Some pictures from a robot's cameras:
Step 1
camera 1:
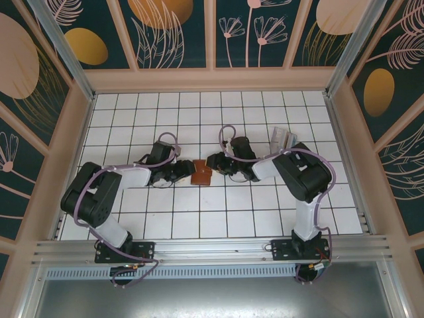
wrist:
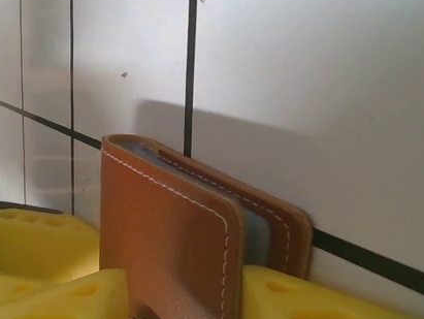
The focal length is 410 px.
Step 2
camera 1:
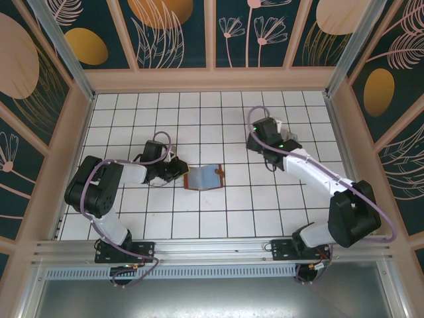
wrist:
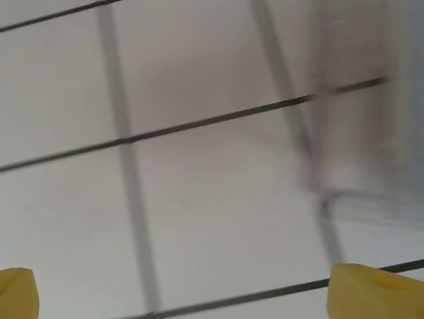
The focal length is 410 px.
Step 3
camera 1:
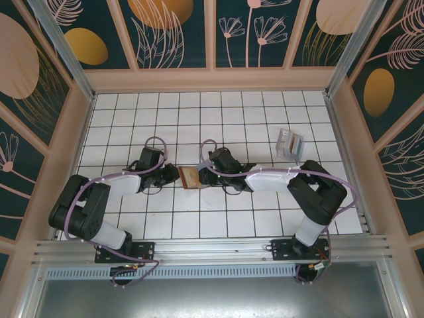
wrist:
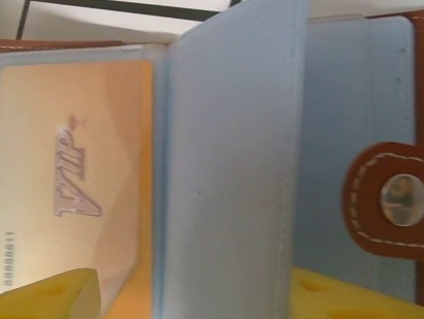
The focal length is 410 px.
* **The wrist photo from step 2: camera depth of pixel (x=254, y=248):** 8.9 inches
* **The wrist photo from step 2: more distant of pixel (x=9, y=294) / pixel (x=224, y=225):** pixel (x=224, y=225)
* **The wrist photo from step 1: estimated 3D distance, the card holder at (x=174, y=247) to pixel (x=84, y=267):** 3.5 inches
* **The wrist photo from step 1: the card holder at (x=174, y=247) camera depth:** 3.9 inches
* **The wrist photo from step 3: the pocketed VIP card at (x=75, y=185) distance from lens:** 5.1 inches
